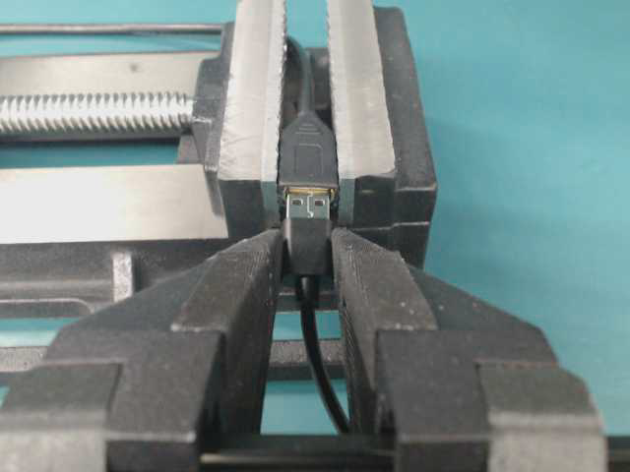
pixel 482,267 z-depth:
231 mm.
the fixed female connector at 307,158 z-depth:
194 mm.
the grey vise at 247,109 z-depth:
206 mm.
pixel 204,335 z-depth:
88 mm.
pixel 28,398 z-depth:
72 mm.
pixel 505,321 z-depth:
93 mm.
